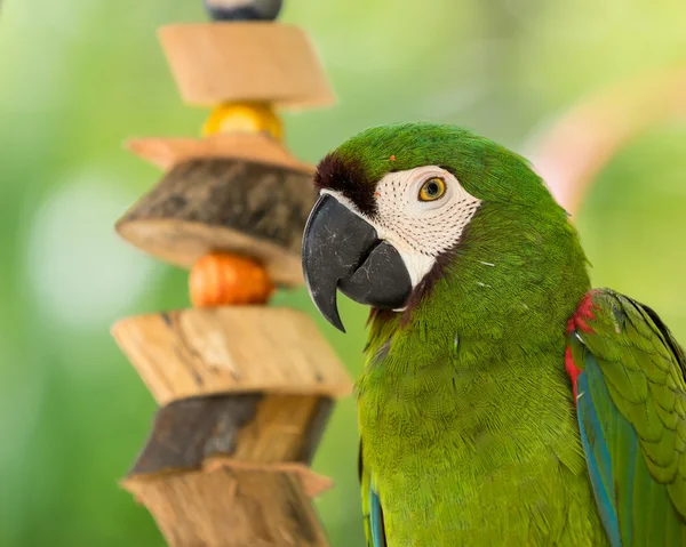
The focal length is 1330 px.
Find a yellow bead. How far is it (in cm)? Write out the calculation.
Pixel: (244, 120)
Edge pixels: (207, 119), (280, 120)
Size in pixels = sqrt((280 - 207)^2 + (120 - 119)^2) = 73 px
True size ≈ 2.7 cm
Distance = focal length * true size / size in pixels = 1330 * 2.7 / 73 = 49.2 cm
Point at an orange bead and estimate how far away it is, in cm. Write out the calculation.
Pixel: (228, 281)
Edge pixels: (189, 280), (272, 283)
Size in pixels = sqrt((272 - 189)^2 + (283 - 280)^2) = 83 px
True size ≈ 3.0 cm
Distance = focal length * true size / size in pixels = 1330 * 3.0 / 83 = 48.1 cm
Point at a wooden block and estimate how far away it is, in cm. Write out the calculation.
Pixel: (231, 352)
Edge pixels: (119, 345), (338, 361)
Size in pixels = sqrt((338 - 119)^2 + (361 - 345)^2) = 220 px
True size ≈ 7.5 cm
Distance = focal length * true size / size in pixels = 1330 * 7.5 / 220 = 45.3 cm
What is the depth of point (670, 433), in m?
0.389
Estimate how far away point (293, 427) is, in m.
0.456
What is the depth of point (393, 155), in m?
0.387
